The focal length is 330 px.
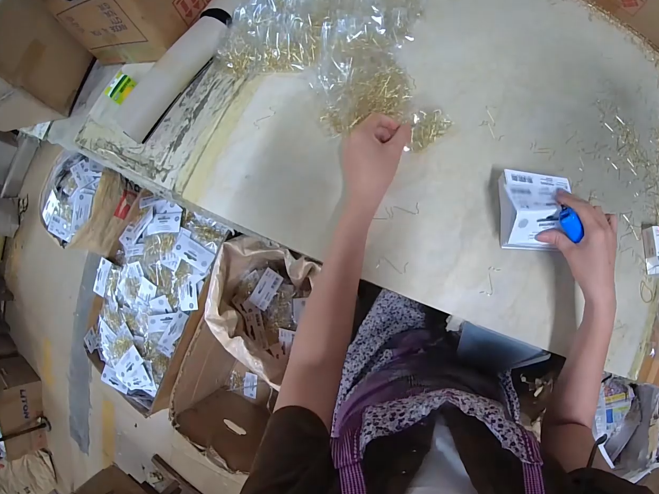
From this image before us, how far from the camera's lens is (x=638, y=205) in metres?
0.35

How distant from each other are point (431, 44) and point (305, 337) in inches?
19.17

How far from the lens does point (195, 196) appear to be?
465mm

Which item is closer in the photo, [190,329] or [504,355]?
[504,355]

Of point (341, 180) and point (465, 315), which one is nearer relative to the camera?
point (465, 315)

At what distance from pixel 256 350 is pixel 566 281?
569 millimetres

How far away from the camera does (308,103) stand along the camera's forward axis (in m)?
0.46

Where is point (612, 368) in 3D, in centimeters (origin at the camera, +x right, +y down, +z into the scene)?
(42.6, 19.3, 33.0)

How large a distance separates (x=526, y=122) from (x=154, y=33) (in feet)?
2.17

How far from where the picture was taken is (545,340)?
359 millimetres

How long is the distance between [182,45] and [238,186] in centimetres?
30.3

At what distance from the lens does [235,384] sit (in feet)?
3.72

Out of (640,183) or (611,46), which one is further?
(611,46)

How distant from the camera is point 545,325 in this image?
360 millimetres

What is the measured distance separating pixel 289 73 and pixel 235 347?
1.729 ft

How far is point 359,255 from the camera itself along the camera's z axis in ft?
1.20

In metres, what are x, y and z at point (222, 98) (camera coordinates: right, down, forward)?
(-0.188, -0.245, 0.485)

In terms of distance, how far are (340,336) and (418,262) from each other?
137mm

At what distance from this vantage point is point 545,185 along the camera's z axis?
1.153 ft

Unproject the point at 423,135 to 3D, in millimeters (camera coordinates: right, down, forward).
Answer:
(125, -154, 415)

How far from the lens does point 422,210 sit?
0.41 metres
